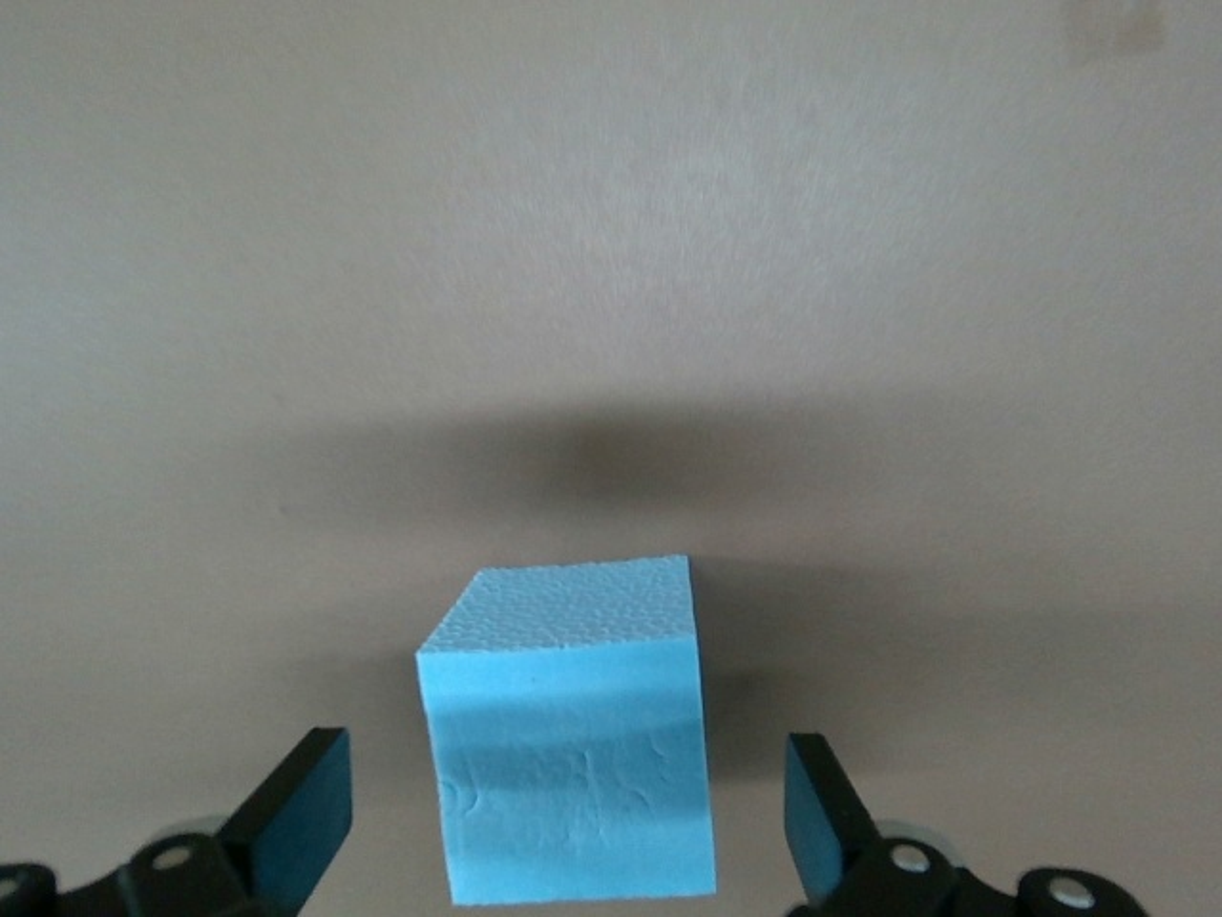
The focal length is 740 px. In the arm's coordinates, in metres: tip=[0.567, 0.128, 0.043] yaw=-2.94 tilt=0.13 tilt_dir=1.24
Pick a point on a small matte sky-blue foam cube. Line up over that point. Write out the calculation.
Small matte sky-blue foam cube: at (558, 669)
Going straight down, the gripper lands at: (570, 746)
Gap right in the image ≈ 0.000 m
Gap up in the image ≈ 0.024 m
Image right, in the arm's axes = (cos(yaw), sin(yaw)) = (cos(-2.94), sin(-2.94)) = (-0.980, -0.200)
Image up, in the arm's axes = (-sin(yaw), cos(yaw)) = (0.200, -0.980)
Move = gap right × image right + gap up × image up = 0.000 × (-0.980, -0.200) + 0.024 × (0.200, -0.980) = (0.005, -0.024) m
Target = tip + move = (0.567, 0.128) + (0.005, -0.024) = (0.572, 0.104) m
Length of the move = √(0.005² + (-0.024)²) = 0.025 m
Lined up already (within 0.02 m)? 0.025 ≥ 0.02, so no
